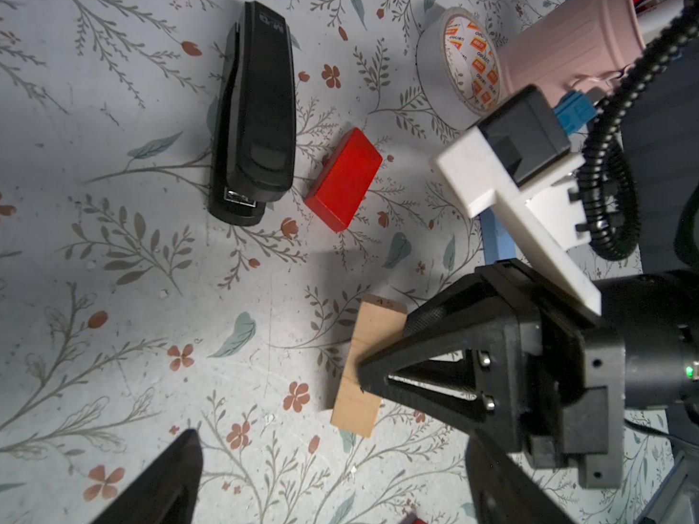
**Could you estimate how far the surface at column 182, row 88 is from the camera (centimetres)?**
The image puts the surface at column 182, row 88 at a depth of 16.5 cm.

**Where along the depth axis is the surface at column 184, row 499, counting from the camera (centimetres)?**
The surface at column 184, row 499 has a depth from the camera of 8.2 cm.

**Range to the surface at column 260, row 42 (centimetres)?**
Seen from the camera, the surface at column 260, row 42 lies at a depth of 15.4 cm.

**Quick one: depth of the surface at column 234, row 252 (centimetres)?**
As far as I can tell, the surface at column 234, row 252 is 17.2 cm from the camera.

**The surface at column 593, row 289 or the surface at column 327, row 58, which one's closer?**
In the depth comparison of the surface at column 327, row 58 and the surface at column 593, row 289, the closer one is the surface at column 593, row 289.

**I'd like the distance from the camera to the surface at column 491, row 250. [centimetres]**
From where the picture was taken, the surface at column 491, row 250 is about 30.3 cm away.

